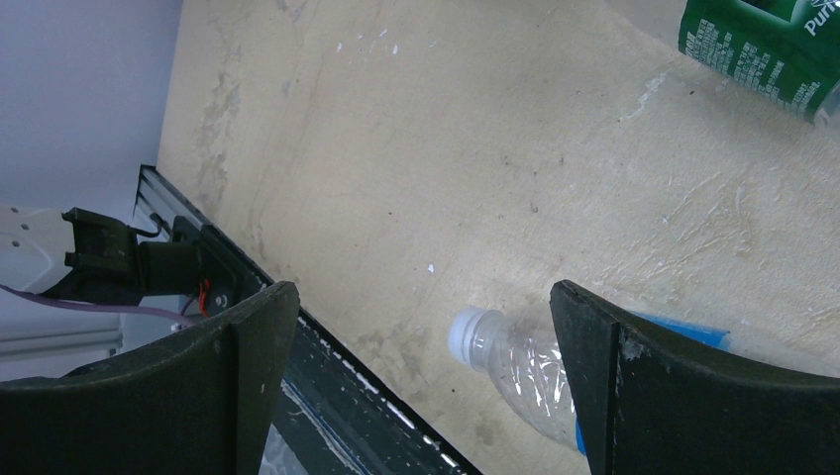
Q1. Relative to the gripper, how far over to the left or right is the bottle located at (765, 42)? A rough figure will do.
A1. right by 4 inches

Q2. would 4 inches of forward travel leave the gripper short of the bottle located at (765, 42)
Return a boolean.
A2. false

